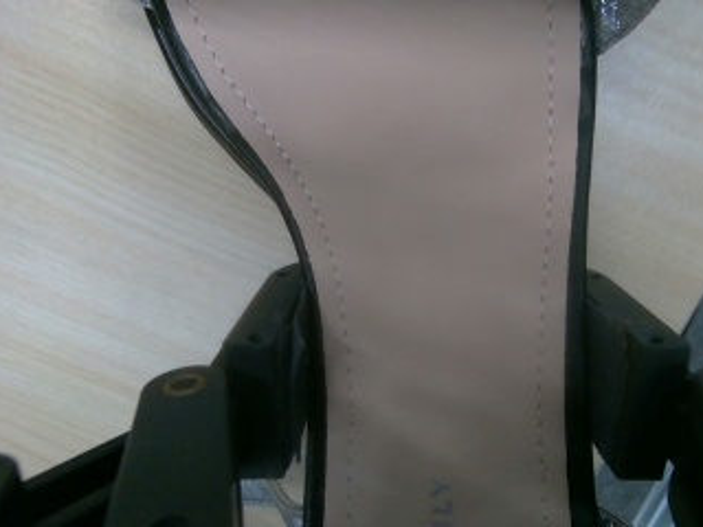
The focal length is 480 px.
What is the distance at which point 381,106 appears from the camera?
87 mm

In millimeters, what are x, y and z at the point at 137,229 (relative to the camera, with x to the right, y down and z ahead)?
(-54, -9, 125)

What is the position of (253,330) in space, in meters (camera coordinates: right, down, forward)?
(-0.016, 0.011, 0.081)

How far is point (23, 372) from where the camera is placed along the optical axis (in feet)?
0.445

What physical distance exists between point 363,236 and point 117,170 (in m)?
0.070

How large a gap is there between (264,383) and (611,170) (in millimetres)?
94

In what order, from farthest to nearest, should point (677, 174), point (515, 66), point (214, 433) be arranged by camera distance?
point (677, 174)
point (515, 66)
point (214, 433)

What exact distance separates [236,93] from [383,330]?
0.169 feet

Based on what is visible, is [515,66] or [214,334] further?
[214,334]

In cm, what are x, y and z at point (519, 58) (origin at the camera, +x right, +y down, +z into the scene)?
(3.0, -3.7, 8.4)

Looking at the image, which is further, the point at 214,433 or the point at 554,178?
the point at 554,178

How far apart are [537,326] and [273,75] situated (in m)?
0.067

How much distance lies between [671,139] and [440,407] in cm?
8.5

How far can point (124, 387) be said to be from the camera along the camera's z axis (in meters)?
0.135

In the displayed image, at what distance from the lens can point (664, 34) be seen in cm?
10.3

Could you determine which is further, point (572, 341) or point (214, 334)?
point (214, 334)

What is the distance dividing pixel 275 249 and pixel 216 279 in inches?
0.93

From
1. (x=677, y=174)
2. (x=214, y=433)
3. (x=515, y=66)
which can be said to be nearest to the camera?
(x=214, y=433)

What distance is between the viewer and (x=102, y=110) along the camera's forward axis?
11.9 cm

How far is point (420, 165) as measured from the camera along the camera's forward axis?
0.088 meters

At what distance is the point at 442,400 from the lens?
9.0cm

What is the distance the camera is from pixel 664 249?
0.114m

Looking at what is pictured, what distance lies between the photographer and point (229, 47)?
8.8cm
